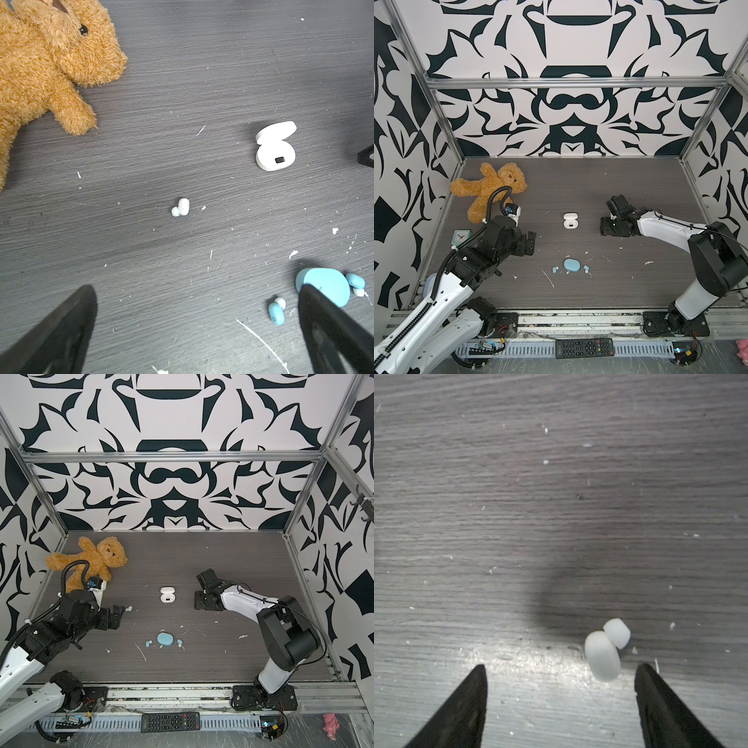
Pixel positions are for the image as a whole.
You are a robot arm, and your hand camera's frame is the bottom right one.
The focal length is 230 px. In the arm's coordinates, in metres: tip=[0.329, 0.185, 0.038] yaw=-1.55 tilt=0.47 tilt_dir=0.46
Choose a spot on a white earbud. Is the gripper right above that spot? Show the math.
White earbud: pixel (604, 652)
Spot straight below the gripper: (571, 645)
Gap right in the image ≈ 0.017 m
Gap up in the image ≈ 0.004 m
Image right, in the arm's axes = (cos(yaw), sin(yaw)) = (cos(-1.55), sin(-1.55)) = (0.021, -1.000)
Image up, in the arm's axes = (-sin(yaw), cos(yaw)) = (1.000, 0.021)
Move = gap right × image right + gap up × image up = 0.017 × (0.021, -1.000) + 0.004 × (1.000, 0.021) = (0.004, -0.017) m
Target = tip + move = (0.329, 0.185) + (0.004, -0.017) = (0.333, 0.168) m
Distance to move = √(0.004² + (-0.017)²) = 0.017 m
Lined up (within 0.02 m)? 0.017 < 0.02, so yes
